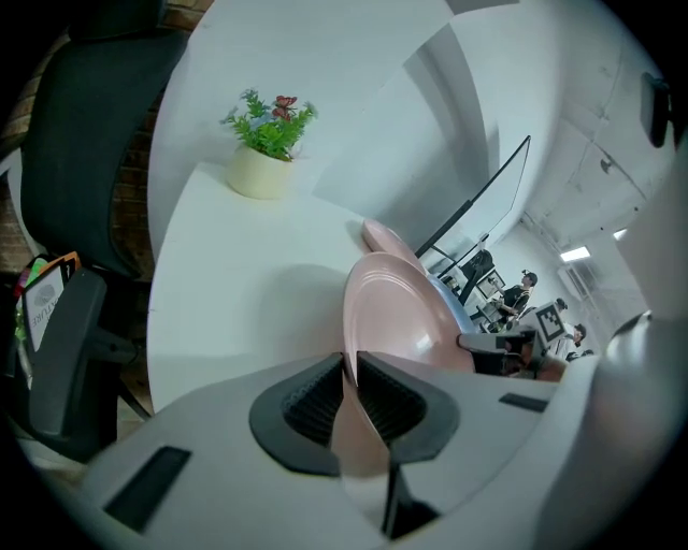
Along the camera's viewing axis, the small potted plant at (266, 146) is 20.3 cm out.
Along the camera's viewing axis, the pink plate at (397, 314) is 19.1 cm out.
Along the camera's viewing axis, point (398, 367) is 8.2 cm out.
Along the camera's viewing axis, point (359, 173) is 65.6 cm out.
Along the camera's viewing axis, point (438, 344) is 20.3 cm out.
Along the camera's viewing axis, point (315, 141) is 32.7 cm out.
